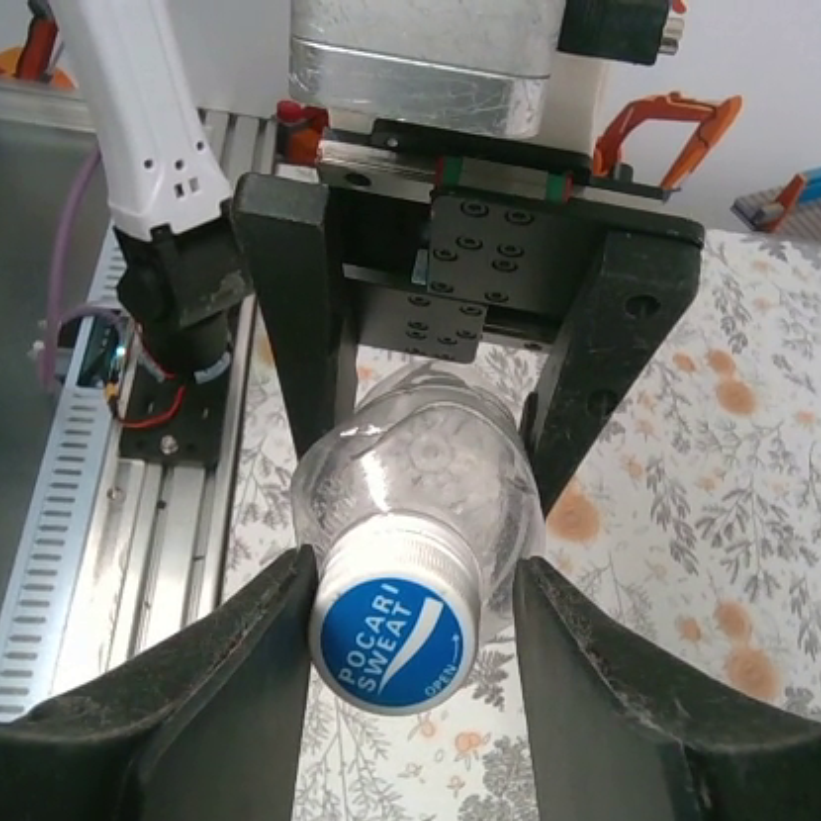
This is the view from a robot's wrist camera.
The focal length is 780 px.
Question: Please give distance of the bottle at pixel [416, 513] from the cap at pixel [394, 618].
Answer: around 2.6 centimetres

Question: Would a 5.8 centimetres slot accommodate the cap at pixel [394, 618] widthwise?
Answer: yep

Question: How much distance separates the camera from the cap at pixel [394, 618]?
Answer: around 13.0 centimetres

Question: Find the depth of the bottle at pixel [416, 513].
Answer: around 15.0 centimetres

